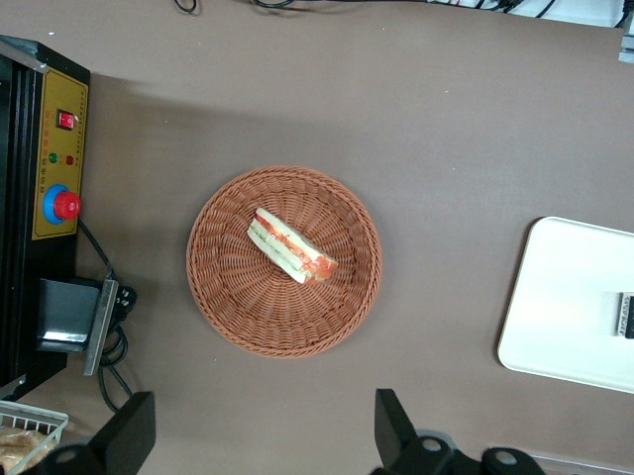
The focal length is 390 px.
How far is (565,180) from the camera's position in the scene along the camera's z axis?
2.025 feet

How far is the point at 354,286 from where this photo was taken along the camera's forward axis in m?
0.61

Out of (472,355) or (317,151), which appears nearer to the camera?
(317,151)

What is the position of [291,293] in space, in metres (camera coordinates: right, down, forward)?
(-0.045, 0.082, 0.623)

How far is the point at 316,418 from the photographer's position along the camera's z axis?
2.176 ft

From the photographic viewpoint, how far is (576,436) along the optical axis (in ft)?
2.20

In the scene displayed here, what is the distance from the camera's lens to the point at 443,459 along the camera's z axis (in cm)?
9.7

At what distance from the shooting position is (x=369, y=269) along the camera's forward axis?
0.58 meters

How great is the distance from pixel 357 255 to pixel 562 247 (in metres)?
0.34

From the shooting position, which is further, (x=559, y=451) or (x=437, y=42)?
(x=559, y=451)

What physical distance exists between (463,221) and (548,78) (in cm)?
25.6

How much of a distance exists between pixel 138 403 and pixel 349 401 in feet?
1.92

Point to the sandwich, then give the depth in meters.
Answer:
[290, 247], 0.519 meters

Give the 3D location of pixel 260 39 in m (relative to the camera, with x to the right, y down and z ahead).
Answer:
(-0.092, -0.314, 0.590)

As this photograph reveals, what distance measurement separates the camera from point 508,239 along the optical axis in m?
0.63

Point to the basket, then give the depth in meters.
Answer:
[276, 317], 0.627 meters

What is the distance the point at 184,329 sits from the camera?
25.32 inches

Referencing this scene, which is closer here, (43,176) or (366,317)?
(43,176)

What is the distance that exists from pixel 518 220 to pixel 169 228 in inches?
22.37
